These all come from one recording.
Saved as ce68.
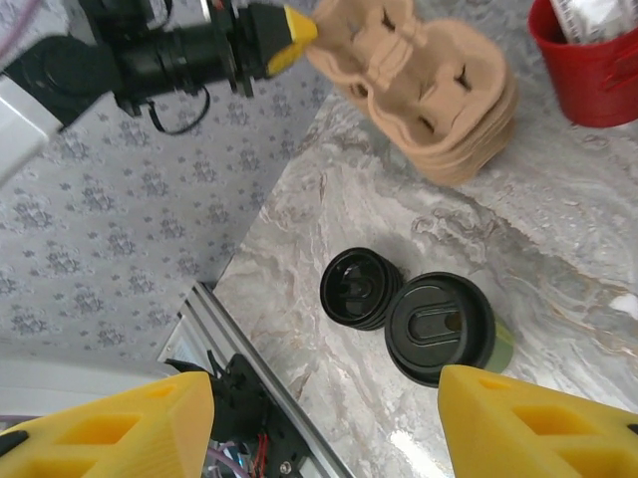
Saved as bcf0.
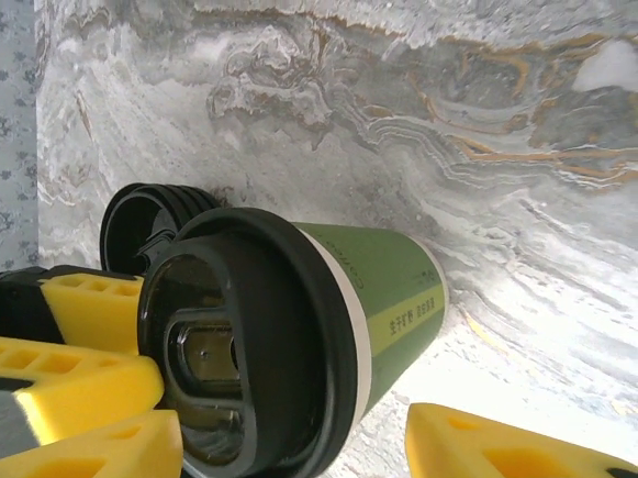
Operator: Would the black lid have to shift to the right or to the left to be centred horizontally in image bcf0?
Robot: right
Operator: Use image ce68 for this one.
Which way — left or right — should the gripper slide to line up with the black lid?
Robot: right
